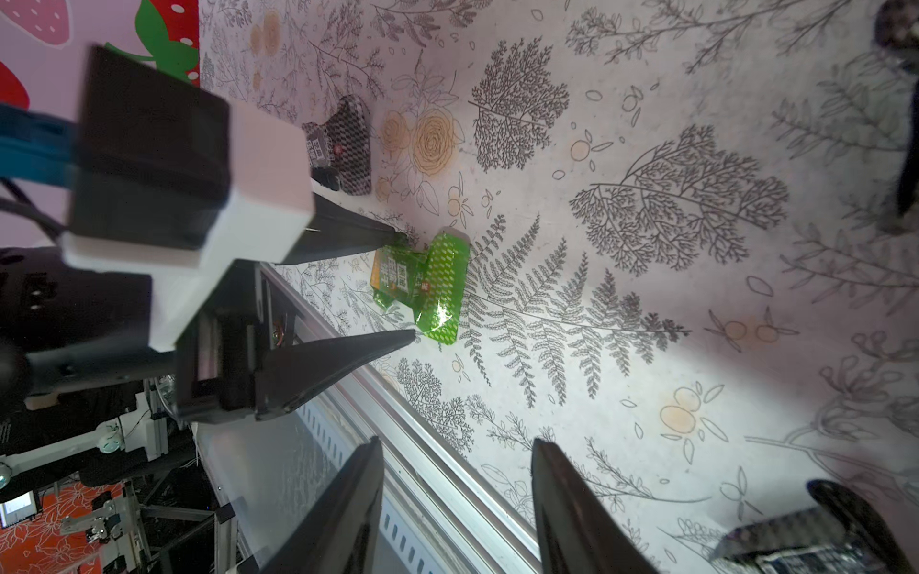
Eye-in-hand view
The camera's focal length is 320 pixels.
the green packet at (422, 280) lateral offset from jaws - left by 2 cm
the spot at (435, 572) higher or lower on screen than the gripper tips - lower
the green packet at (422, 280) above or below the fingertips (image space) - above
